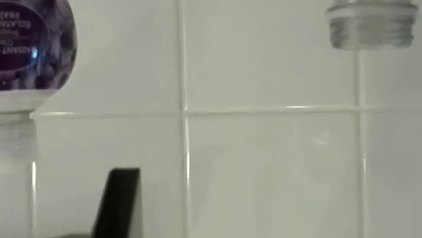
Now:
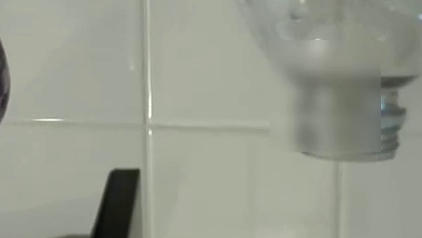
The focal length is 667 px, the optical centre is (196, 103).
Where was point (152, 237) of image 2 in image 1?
[189, 217]
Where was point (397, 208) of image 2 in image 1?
[416, 179]
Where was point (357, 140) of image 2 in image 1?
[380, 27]
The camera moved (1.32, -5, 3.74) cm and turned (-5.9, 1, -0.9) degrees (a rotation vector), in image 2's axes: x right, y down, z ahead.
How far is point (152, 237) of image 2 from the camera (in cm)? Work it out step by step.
Same point in image 1: (189, 217)
Lens distortion: small
With the camera's turn undone = (189, 217) rotated by (5.9, -1, 0.9) degrees = (176, 147)
Parallax in y = 147 - 237 = -90 px
Pixels from centre = 147 - 103 = 44 px
Depth = (focal length · move down - pixels from centre · move ahead) / parallax = (667 · (-5) - 44 · 3.74) / (-90) = (-3335 - 164.56) / (-90) = -3499.56 / (-90) = 38.9 cm
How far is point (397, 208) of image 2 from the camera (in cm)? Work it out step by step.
Same point in image 1: (416, 179)
Lens distortion: small
With the camera's turn undone = (416, 179) rotated by (5.9, -1, 0.9) degrees = (401, 113)
Parallax in y = 113 - 208 = -95 px
Pixels from centre = 113 - 103 = 10 px
Depth = (focal length · move down - pixels from centre · move ahead) / parallax = (667 · (-5) - 10 · 3.74) / (-95) = (-3335 - 37.4) / (-95) = -3372.4 / (-95) = 35.5 cm
